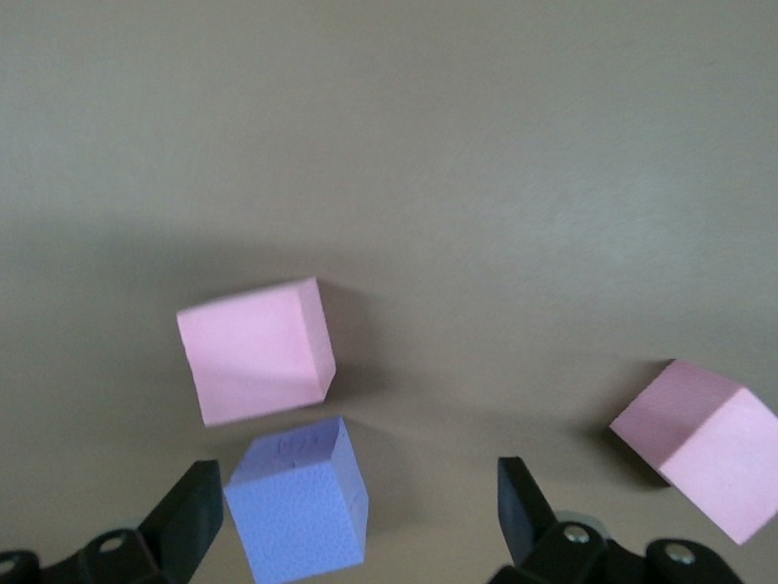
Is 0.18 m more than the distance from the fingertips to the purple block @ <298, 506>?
Yep.
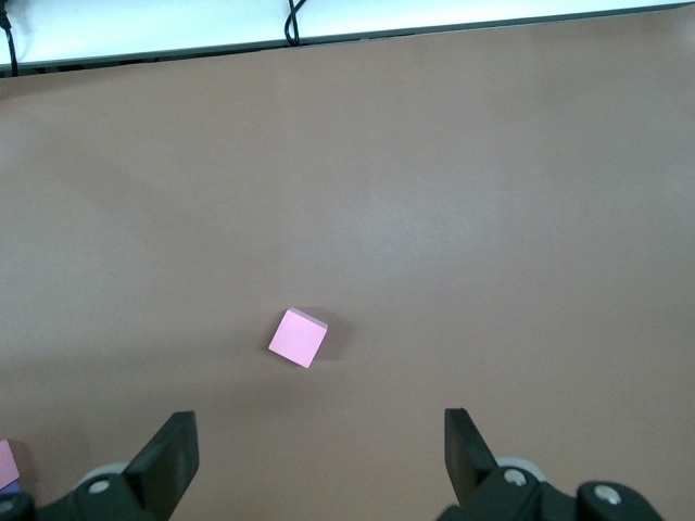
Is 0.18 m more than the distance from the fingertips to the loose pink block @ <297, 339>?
Nope.
